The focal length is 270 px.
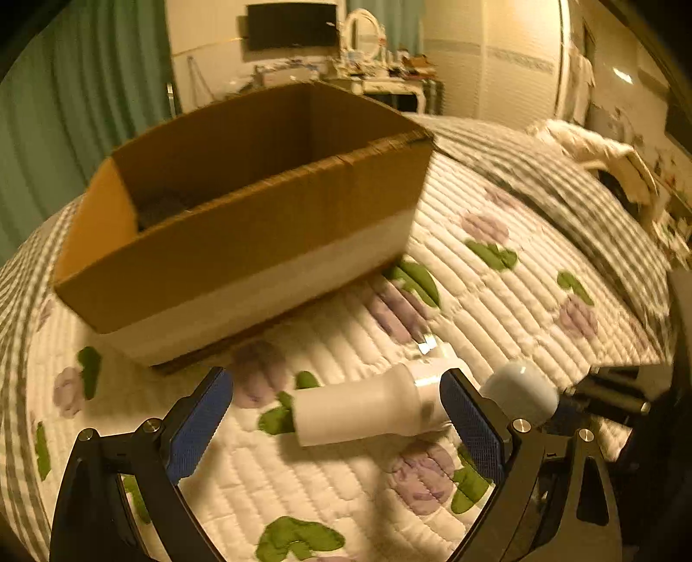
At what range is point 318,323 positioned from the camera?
183 millimetres

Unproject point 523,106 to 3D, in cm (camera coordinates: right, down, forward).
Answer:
(147.3, -149.2, 127.4)

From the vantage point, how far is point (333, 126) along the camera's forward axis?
21.6 centimetres

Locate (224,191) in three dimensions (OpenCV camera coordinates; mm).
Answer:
(-122, -115, 258)

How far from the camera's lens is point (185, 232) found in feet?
0.28

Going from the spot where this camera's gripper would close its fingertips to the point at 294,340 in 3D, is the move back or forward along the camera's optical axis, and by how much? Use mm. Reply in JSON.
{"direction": "forward", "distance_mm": 45}

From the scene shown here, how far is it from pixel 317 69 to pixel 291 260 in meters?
1.95

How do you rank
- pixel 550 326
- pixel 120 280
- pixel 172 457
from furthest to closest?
pixel 550 326, pixel 120 280, pixel 172 457

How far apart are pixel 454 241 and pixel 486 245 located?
0.03 meters

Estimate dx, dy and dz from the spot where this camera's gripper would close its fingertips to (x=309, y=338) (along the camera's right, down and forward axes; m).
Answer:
(-0.017, -0.007, 0.046)

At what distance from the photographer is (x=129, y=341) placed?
111 mm

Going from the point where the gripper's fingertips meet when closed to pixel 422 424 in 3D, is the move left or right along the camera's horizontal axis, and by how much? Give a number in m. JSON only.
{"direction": "right", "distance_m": 0.045}

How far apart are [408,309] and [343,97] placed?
186mm

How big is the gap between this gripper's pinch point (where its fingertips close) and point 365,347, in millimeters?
49

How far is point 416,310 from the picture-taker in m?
0.19

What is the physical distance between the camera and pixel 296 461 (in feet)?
0.43

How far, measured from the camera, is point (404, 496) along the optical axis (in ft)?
0.38

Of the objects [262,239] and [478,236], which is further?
[478,236]

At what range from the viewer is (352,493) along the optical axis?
119mm

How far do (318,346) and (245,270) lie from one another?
0.08m

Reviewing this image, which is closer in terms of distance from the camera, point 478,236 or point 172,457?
point 172,457

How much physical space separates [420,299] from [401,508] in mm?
145

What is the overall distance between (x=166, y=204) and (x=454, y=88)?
264.2 cm

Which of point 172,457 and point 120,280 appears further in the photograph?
point 120,280

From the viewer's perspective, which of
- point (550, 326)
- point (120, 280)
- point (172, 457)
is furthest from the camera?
point (550, 326)

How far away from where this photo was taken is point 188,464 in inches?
2.58

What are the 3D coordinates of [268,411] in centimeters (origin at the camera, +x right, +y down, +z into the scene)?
(-4.1, 6.9, 14.6)
